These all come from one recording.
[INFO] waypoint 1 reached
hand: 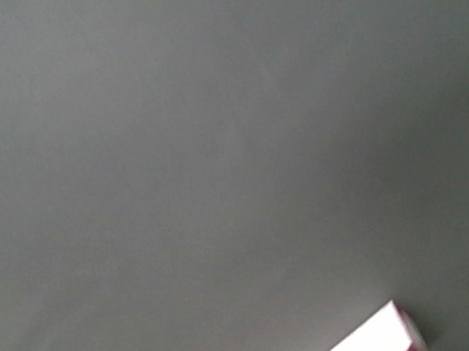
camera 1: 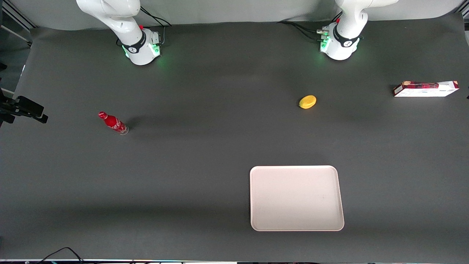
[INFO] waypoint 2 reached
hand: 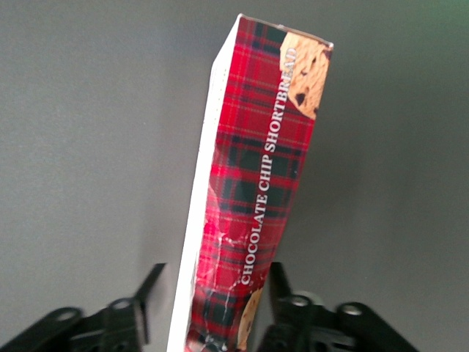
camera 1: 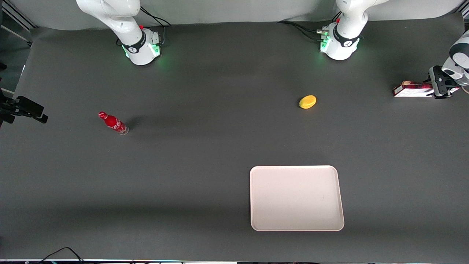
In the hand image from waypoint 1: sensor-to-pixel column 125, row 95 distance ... 20.5 inches
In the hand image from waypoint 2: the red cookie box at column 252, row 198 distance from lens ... 4.6 inches
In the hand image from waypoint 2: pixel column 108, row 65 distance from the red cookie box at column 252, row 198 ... 5.0 inches
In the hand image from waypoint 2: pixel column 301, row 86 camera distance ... 4.5 inches
